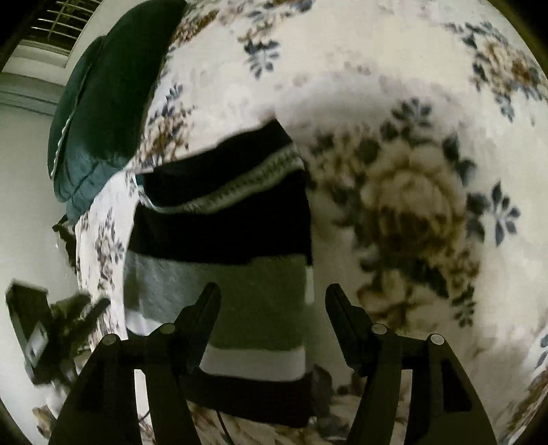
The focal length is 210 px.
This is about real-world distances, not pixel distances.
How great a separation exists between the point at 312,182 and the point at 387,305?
0.13m

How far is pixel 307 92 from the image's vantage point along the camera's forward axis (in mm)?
202

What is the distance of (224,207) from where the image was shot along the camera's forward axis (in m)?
0.17

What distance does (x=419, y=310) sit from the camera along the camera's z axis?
0.457 ft

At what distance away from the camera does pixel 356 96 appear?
0.578 feet

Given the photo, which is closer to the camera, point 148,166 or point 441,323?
point 441,323

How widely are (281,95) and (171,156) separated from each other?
200mm

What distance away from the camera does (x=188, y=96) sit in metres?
0.30

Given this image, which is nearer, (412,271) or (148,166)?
(412,271)

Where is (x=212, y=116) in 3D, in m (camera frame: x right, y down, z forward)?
(-0.092, -0.169, 0.264)

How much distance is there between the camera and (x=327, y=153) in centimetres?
19.0

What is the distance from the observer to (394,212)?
0.521ft

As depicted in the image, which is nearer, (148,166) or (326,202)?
(326,202)

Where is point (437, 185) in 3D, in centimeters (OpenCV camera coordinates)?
(14.1, -4.1, 13.9)

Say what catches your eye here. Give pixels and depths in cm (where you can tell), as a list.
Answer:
- dark green pillow [113, 99]
- barred window [58, 27]
- striped garment [219, 246]: 16.8 cm
- cream floral bedspread [411, 205]: 15.2 cm

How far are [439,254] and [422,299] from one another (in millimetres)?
41

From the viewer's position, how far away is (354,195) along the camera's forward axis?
0.582 feet

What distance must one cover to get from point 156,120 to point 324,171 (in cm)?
37.4
